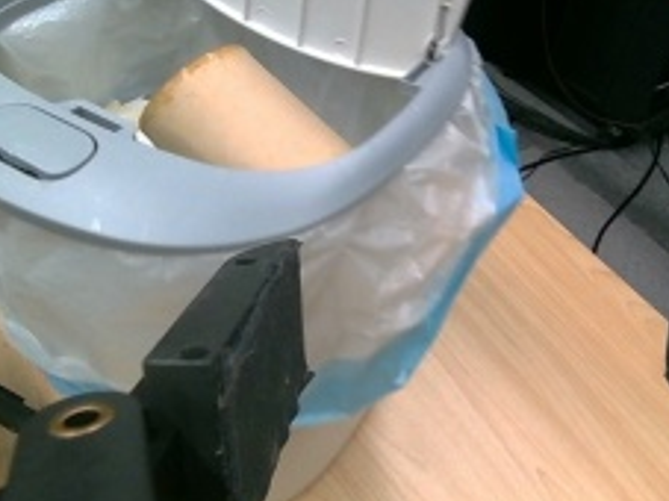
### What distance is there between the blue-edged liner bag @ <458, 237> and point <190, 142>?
Around 4.5 inches

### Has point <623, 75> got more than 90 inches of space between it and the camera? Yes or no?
No

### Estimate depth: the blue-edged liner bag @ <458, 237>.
Around 9.7 inches

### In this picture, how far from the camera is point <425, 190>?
Around 9.3 inches

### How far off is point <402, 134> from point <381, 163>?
Around 0.7 inches

